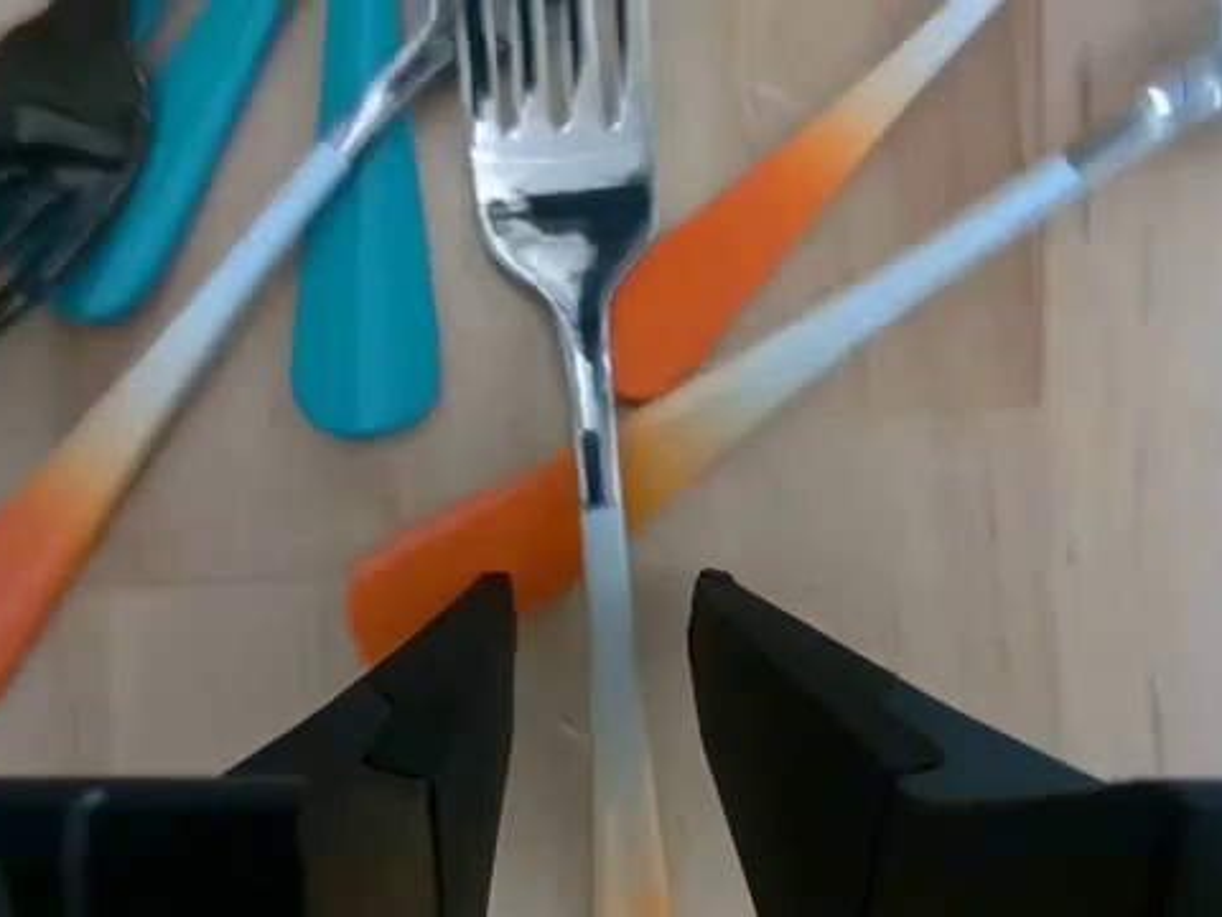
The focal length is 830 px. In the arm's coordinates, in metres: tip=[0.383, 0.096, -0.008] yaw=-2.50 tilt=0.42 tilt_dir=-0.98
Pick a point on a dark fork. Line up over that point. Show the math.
Dark fork: pixel (14, 182)
Going straight down, the gripper lands at: (612, 602)
Gap right in the picture ≈ -0.078 m
Gap up in the picture ≈ 0.054 m
Picture right, in the arm's axes = (cos(yaw), sin(yaw)) = (cos(-2.50), sin(-2.50)) = (-0.801, -0.598)
Picture up, in the arm's axes = (-sin(yaw), cos(yaw)) = (0.598, -0.801)
Move = gap right · picture right + gap up · picture up = -0.078 · (-0.801, -0.598) + 0.054 · (0.598, -0.801) = (0.095, 0.003) m
Goal = tip + move = (0.383, 0.096) + (0.095, 0.003) = (0.478, 0.099) m
Distance to move = √(0.095² + 0.003²) = 0.095 m
Lined up already (within 0.02 m)? 0.095 ≥ 0.02, so no
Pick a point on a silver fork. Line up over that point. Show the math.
Silver fork: pixel (556, 80)
Going straight down, the gripper lands at: (612, 602)
Gap right in the picture ≈ -0.007 m
Gap up in the picture ≈ 0.070 m
Picture right, in the arm's axes = (cos(yaw), sin(yaw)) = (cos(-2.50), sin(-2.50)) = (-0.801, -0.598)
Picture up, in the arm's axes = (-sin(yaw), cos(yaw)) = (0.598, -0.801)
Move = gap right · picture right + gap up · picture up = -0.007 · (-0.801, -0.598) + 0.070 · (0.598, -0.801) = (0.047, -0.052) m
Goal = tip + move = (0.383, 0.096) + (0.047, -0.052) = (0.430, 0.044) m
Distance to move = √(0.047² + (-0.052)²) = 0.070 m
Lined up already (within 0.02 m)? 0.070 ≥ 0.02, so no
